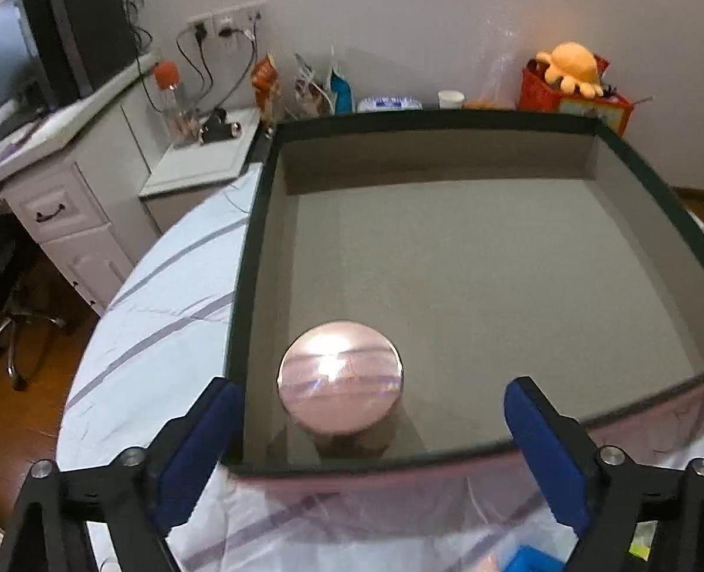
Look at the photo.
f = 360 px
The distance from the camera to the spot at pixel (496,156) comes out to 27 cm.
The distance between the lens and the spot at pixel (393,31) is 85 cm.
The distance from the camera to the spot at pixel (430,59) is 92 cm.
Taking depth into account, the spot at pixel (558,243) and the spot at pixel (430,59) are 95 cm apart.
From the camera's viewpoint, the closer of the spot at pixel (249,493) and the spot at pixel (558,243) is the spot at pixel (249,493).
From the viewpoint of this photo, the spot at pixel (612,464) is 6 cm away.
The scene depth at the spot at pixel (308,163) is 27 cm.
